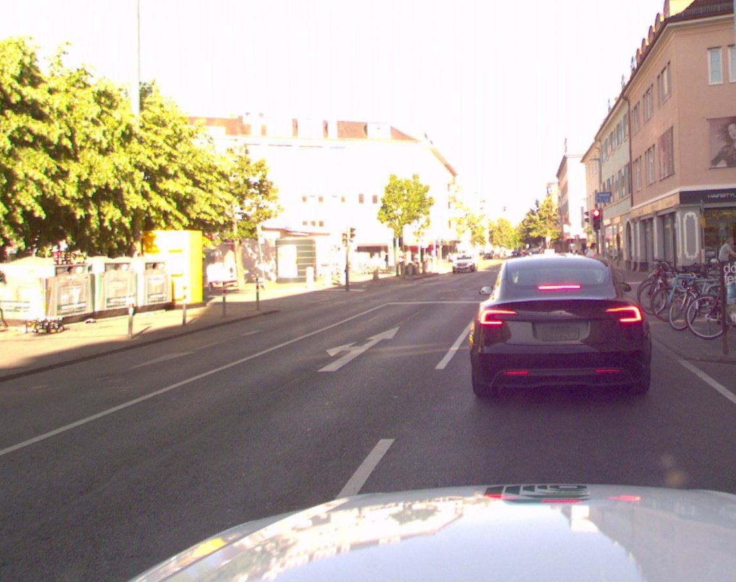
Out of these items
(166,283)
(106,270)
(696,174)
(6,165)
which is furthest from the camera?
(696,174)

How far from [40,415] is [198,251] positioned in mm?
14849

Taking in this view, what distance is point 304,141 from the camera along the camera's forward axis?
273 ft

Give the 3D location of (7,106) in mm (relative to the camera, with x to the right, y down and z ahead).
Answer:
(-8021, -4332, 17048)

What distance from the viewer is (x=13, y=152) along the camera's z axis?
54.5 feet

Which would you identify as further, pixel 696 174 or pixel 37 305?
pixel 696 174

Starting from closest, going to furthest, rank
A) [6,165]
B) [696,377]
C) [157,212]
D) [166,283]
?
1. [696,377]
2. [6,165]
3. [166,283]
4. [157,212]

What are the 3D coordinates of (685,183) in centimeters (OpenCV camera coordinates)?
(1357, -450, 2440)

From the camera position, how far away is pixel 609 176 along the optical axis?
46.6m

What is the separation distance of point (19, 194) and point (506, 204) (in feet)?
169

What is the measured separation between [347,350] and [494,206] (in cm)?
5497

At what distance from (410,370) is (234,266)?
31370mm

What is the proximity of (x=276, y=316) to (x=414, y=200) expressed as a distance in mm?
28007

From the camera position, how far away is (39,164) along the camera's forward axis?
55.9 feet

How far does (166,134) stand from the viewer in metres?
21.7

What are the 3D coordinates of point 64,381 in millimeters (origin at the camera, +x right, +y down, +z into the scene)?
(-4023, 1209, 10350)

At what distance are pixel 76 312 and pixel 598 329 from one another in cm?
1481

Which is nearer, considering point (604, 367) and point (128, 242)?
point (604, 367)

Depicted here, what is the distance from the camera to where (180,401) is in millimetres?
7733

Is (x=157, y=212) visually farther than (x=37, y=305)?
Yes

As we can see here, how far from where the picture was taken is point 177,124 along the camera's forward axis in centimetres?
2189

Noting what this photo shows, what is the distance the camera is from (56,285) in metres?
16.8

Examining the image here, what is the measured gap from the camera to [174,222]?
2263cm
